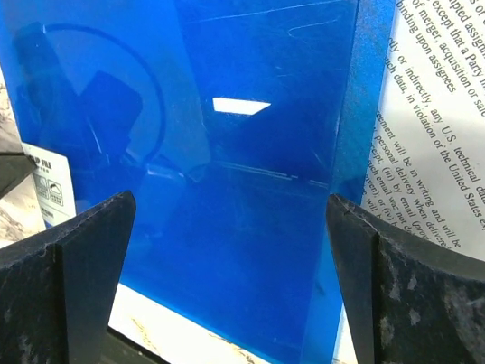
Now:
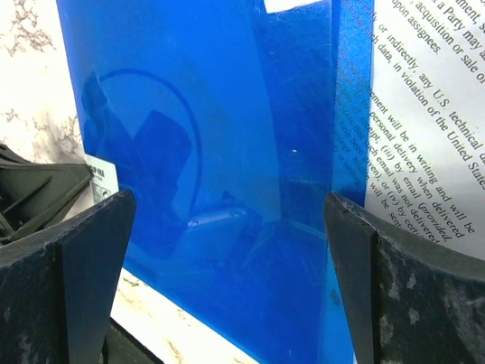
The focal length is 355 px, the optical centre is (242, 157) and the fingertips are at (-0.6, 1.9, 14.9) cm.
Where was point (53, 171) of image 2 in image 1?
out of view
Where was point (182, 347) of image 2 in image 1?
[149, 324]
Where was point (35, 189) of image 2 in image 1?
out of view
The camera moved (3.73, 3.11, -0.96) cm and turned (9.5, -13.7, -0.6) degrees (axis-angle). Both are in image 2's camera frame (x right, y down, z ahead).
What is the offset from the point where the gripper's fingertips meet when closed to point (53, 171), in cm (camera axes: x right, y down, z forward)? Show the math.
In image 1: out of view, so can't triangulate
Estimated depth: about 30.9 cm
Right of the camera: about -16.6 cm
Down from the camera: about 1.2 cm
From the fingertips = (right, down, depth) - fingertips = (-16.6, 1.2, 30.9) - (-0.6, 1.9, 14.9) = (-16.0, -0.7, 16.0) cm
If I closed now, would that point be between the fingertips? no
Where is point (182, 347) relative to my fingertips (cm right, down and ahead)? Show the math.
In image 1: (149, 324)
Lens distortion: small
With the camera's turn undone = (149, 324) rotated by (-9.5, 13.7, 0.6) degrees = (229, 394)
Disparity in x = 229 - 182 = 47 px
Pixels from centre = 229 - 242 = -13 px
Depth = (focal length * move right - pixels from centre * move ahead) / disparity = (355 * 3.73 - (-13) * (-0.96)) / 47 = (1324.15 - 12.48) / 47 = 1311.67 / 47 = 27.9 cm
Right of the camera: about -4.7 cm
Down from the camera: about 15.1 cm
From the fingertips = (right, down, depth) - fingertips = (-4.7, 15.1, 27.9) - (-0.6, 1.9, 14.9) = (-4.1, 13.2, 13.0) cm
If I closed now, would that point be between the fingertips? no
